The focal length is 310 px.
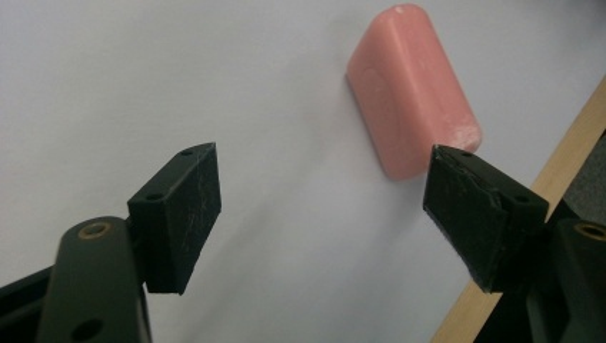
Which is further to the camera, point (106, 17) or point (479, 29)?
point (479, 29)

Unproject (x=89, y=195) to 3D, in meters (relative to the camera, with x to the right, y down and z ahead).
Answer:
(-0.109, 0.012, 0.157)

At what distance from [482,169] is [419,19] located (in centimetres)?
9.2

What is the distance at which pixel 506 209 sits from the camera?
0.235 ft

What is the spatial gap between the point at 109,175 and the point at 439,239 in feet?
0.61

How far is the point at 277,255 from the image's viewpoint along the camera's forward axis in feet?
0.54

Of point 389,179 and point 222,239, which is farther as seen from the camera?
point 389,179

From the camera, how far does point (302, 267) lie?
165 millimetres

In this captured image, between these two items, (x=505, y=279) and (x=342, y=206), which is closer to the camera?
(x=505, y=279)

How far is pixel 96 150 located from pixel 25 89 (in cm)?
5.1

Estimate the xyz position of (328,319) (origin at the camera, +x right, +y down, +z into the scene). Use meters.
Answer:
(0.013, 0.077, 0.161)

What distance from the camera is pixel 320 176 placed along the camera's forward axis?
17.8 centimetres

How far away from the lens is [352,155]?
18.4 centimetres

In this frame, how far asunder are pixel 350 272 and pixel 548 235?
110 millimetres

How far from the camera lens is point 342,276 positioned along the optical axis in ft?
0.55

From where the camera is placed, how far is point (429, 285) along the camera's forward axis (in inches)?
6.84

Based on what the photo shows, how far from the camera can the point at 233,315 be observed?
6.09 inches
